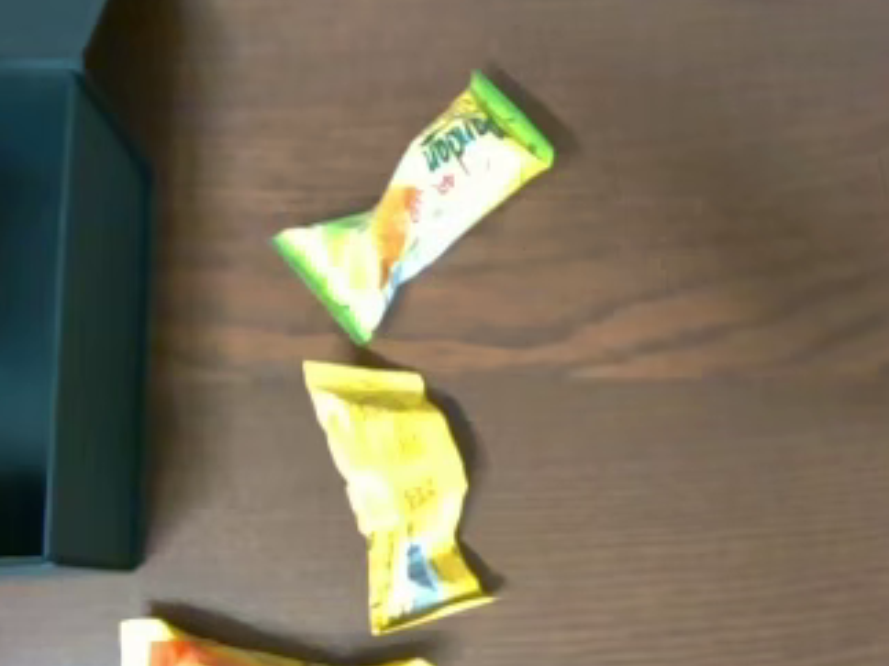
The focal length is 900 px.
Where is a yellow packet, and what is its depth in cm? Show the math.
Location: (394, 449)
Edges: (370, 371), (436, 618)
Size in the image = √((436 − 370)² + (618 − 371)²) = 256 px
True size ≈ 10.6 cm
Distance = focal length × true size / size in the image = 900 × 10.6 / 256 = 37.3 cm
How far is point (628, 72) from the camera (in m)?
0.42
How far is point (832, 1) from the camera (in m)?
0.44
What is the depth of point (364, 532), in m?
0.35
